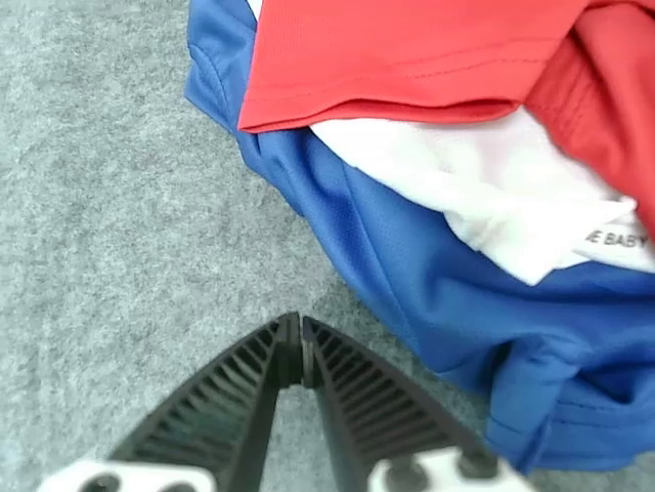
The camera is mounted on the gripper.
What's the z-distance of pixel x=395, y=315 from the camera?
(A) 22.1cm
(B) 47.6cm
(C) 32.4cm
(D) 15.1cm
(D) 15.1cm
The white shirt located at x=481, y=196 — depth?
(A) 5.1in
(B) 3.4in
(A) 5.1in
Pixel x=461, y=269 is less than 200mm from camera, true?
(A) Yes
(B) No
(A) Yes
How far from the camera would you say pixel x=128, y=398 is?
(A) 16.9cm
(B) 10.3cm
(A) 16.9cm
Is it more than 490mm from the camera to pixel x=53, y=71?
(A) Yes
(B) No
(B) No
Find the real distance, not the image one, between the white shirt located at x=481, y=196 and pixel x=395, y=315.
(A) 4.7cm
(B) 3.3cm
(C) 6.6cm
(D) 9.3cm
(A) 4.7cm
